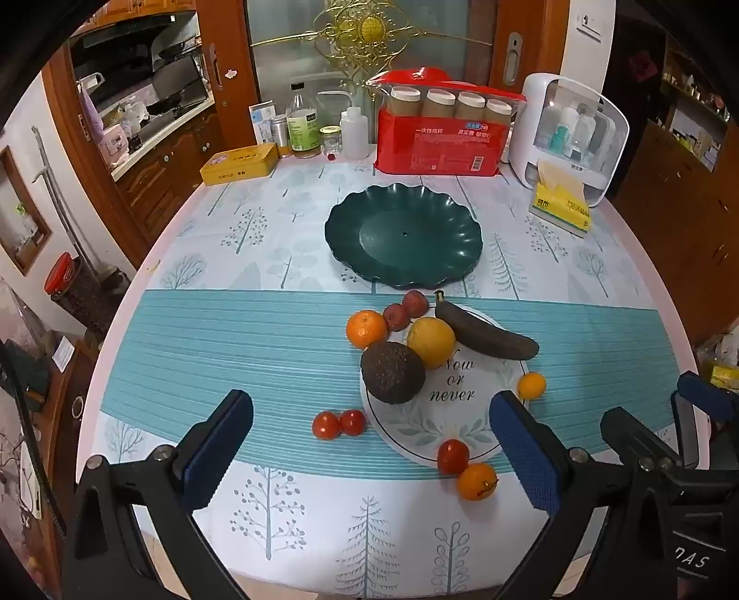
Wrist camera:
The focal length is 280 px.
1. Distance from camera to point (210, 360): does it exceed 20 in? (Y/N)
N
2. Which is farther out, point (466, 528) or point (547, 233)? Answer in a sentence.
Comparing how far point (466, 528) and point (547, 233) are from the camera, the farther is point (547, 233).
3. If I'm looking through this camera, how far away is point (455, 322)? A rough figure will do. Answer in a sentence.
The distance between the lens and point (455, 322) is 13 in.
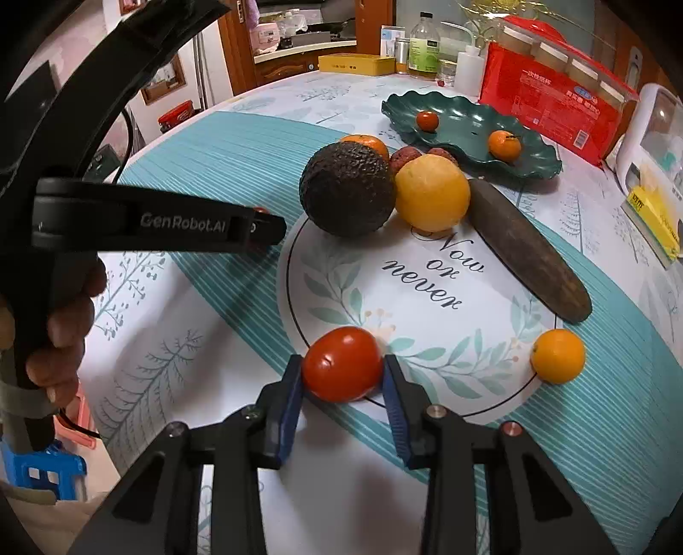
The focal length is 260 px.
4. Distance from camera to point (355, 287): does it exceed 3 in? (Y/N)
Y
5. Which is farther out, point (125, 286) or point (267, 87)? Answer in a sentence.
Comparing how far point (125, 286) and point (267, 87) are from the camera, the farther is point (267, 87).
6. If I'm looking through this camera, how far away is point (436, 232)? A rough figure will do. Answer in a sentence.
The distance between the lens and point (436, 232) is 7 in.
